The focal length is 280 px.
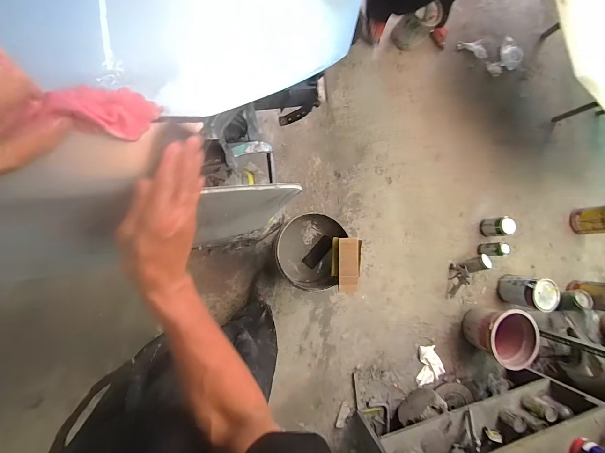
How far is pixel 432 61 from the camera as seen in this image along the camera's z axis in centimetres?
165.9

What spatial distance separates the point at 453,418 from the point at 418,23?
1901 mm

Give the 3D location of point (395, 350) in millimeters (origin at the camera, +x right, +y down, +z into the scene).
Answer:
(492, 655, 1472)

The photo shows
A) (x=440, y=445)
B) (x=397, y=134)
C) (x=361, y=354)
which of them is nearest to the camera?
(x=440, y=445)

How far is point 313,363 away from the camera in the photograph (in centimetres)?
139.7

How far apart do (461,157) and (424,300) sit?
876 millimetres

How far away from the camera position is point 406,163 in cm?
163.9

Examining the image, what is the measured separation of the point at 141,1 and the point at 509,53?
1974 millimetres

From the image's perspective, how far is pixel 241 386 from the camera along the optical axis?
35.3 cm

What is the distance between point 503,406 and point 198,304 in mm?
1519

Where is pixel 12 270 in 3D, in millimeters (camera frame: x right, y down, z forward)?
(-1355, 205, 1302)

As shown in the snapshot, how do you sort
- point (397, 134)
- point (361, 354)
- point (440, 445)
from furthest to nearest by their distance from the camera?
point (397, 134), point (361, 354), point (440, 445)

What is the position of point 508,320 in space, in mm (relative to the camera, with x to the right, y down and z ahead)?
(1018, 464, 1376)

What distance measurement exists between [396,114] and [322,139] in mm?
494

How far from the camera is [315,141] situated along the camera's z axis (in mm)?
1494

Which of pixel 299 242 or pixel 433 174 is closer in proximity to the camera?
pixel 299 242

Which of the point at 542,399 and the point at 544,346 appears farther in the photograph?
the point at 544,346

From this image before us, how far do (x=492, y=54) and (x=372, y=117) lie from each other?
2.839 ft

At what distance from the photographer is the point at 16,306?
50.97 inches

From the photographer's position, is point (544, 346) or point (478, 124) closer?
point (544, 346)

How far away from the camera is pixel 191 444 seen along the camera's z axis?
0.336m

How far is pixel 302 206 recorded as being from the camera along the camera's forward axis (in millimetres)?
1497

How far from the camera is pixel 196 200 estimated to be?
349 millimetres
